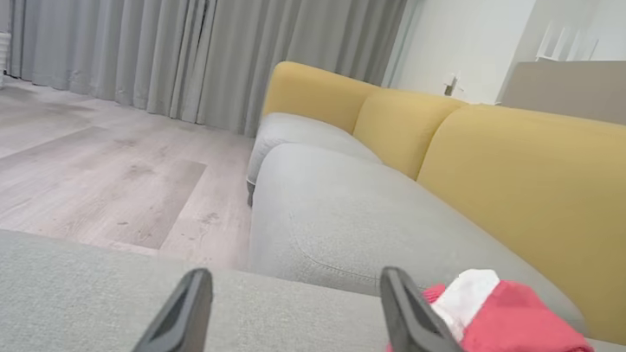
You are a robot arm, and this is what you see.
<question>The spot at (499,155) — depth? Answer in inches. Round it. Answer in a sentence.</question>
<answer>From the lens, the spot at (499,155) is about 49 in away.</answer>
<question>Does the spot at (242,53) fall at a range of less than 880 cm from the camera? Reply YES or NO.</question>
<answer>YES.</answer>
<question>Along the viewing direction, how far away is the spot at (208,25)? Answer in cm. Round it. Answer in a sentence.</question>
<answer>From where the picture was taken, the spot at (208,25) is about 347 cm away.</answer>
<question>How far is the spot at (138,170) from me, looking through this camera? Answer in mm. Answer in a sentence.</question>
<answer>The camera sees the spot at (138,170) at a depth of 1901 mm.</answer>
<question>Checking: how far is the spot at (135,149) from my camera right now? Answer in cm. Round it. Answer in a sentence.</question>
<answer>In camera coordinates, the spot at (135,149) has a depth of 226 cm.</answer>
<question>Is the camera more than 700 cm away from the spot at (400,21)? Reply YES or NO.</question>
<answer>NO.</answer>
